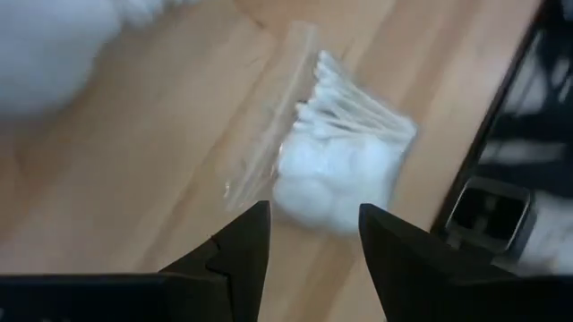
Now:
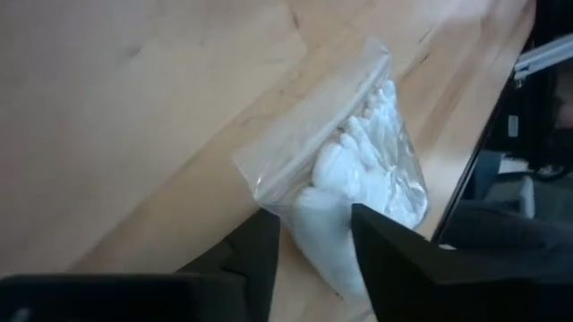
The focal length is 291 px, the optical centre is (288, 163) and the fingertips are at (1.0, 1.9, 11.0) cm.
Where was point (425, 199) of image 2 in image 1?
[411, 125]
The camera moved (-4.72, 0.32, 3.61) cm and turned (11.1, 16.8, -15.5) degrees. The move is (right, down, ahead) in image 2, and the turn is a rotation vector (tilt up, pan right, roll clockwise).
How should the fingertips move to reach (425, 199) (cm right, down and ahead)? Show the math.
Same point in image 1: (411, 125)
Lens distortion: small
With the camera's turn undone = (411, 125) rotated by (-11.1, -16.8, 15.5) degrees = (318, 203)
Parallax in x = 318 - 425 = -107 px
Pixels from centre = 318 - 288 = 30 px
Depth = (focal length × move right - pixels from centre × move ahead) / parallax = (291 × (-4.72) - 30 × 3.61) / (-107) = (-1373.52 - 108.3) / (-107) = -1481.82 / (-107) = 13.8 cm
Right of the camera = (x - centre x) × depth / focal length = (425 - 288) × 13.8 / 291 = 6.5 cm
Down from the camera = (y - centre y) × depth / focal length = (199 - 163) × 13.8 / 291 = 1.7 cm
From the fingertips = (right, down, depth) - fingertips = (6.5, 1.7, 13.8) - (1.0, 1.9, 11.0) = (5.5, -0.2, 2.8) cm
If I closed now, would that point be between the fingertips? no
